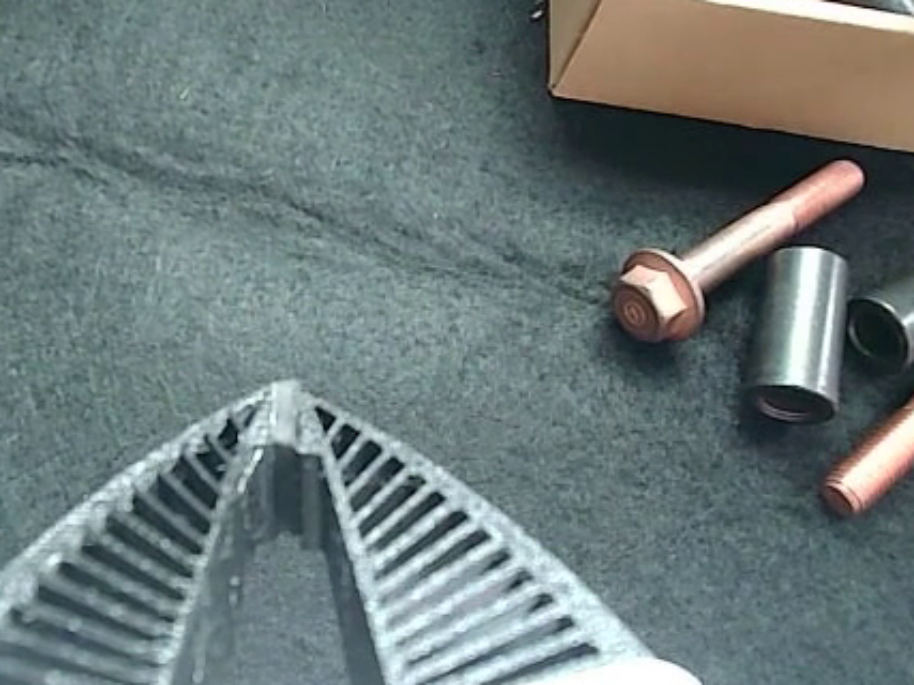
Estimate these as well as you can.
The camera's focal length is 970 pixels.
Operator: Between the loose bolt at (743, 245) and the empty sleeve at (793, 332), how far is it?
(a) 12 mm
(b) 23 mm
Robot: (b) 23 mm
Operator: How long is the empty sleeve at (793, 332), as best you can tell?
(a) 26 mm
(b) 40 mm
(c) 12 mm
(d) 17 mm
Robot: (b) 40 mm
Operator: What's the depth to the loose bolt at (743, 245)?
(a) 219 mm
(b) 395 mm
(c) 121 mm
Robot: (a) 219 mm
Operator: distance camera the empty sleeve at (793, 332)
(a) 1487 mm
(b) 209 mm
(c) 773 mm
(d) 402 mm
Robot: (b) 209 mm
